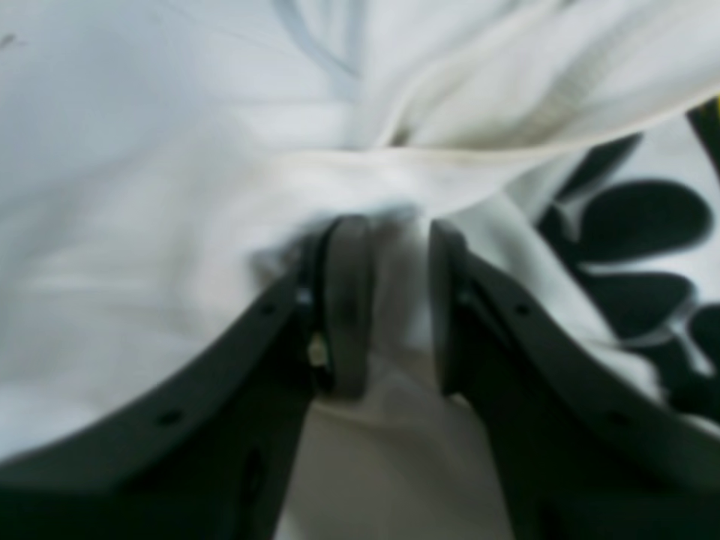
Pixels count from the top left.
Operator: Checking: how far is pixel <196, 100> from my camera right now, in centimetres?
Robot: 19.1 cm
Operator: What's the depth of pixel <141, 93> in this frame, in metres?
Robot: 0.197 m
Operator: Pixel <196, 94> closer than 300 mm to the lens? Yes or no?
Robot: yes
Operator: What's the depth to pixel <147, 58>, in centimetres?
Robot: 19.9 cm
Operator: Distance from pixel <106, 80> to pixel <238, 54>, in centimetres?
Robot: 6.3 cm
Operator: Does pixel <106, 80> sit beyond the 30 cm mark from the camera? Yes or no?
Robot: no
